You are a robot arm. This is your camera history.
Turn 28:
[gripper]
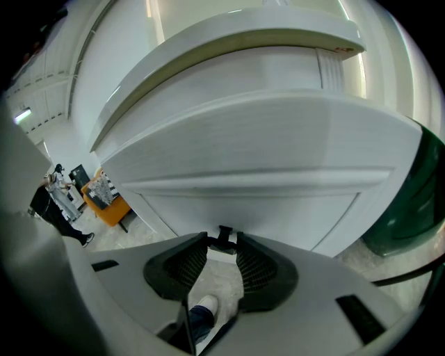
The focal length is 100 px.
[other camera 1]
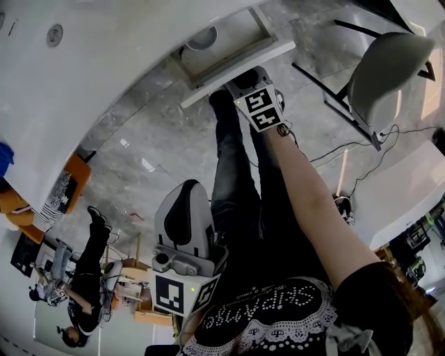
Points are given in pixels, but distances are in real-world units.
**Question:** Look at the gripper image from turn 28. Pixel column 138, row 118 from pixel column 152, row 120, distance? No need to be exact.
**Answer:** 53 millimetres

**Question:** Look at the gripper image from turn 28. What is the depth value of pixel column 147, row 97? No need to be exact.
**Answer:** 161 millimetres

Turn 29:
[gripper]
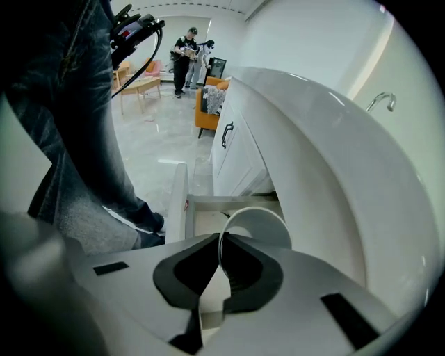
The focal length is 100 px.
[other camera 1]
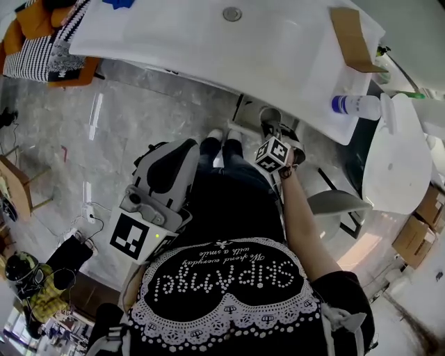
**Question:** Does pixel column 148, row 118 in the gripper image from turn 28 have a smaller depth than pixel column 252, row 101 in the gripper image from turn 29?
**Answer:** yes

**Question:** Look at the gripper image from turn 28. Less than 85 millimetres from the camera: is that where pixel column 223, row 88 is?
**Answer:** no

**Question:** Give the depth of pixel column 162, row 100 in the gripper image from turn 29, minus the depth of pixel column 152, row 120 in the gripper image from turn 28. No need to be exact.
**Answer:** 1444 millimetres

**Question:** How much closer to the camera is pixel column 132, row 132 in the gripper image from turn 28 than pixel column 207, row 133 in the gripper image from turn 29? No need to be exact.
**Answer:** 1060 millimetres

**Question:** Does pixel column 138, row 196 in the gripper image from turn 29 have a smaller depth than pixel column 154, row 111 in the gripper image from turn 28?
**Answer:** no

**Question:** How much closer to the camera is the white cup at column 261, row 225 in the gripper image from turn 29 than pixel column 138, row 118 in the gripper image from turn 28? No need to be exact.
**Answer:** 73 millimetres

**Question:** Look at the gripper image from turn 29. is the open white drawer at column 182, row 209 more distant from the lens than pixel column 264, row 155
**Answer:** no

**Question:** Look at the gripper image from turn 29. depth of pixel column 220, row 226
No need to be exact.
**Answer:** 238 millimetres

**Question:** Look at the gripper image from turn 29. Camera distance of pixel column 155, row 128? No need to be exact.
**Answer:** 1147 millimetres

